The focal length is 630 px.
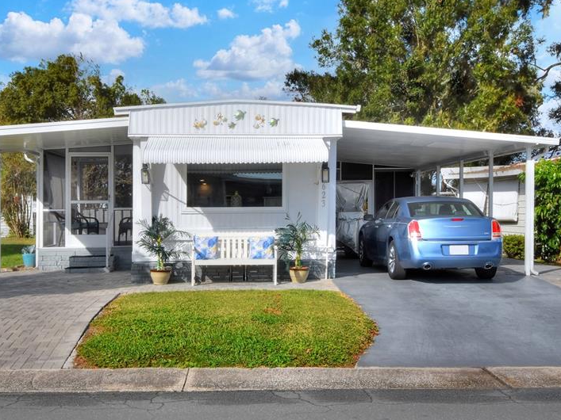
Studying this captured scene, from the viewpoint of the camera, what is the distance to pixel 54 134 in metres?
11.7

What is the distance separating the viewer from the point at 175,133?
11.2 m

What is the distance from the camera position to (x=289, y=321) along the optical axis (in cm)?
761

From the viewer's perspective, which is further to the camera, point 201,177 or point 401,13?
point 401,13

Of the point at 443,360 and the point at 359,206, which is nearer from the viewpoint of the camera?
the point at 443,360

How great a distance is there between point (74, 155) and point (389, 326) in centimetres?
869

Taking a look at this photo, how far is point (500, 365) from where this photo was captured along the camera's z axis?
6.43m

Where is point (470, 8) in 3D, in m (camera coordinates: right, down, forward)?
(7.09, -7.57, 24.23)

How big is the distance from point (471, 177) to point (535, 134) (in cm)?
539

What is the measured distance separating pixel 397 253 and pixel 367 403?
233 inches

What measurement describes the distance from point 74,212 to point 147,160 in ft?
13.4

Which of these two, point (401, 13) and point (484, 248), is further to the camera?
point (401, 13)

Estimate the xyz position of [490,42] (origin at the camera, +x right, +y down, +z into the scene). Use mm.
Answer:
(7553, -6048, 23333)

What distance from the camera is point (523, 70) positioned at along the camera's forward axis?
23.2 m

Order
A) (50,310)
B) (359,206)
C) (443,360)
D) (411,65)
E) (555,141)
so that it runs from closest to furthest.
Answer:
1. (443,360)
2. (50,310)
3. (555,141)
4. (359,206)
5. (411,65)

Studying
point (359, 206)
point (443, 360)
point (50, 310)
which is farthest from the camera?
point (359, 206)

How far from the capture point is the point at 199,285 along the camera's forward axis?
1085 centimetres

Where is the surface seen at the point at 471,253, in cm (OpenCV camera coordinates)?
(314, 71, 1062)

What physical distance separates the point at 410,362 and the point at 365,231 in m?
7.39

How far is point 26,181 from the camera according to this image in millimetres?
26223

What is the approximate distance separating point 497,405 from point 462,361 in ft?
4.02

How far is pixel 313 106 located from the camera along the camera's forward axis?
1142cm

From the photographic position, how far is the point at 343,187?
60.8 feet
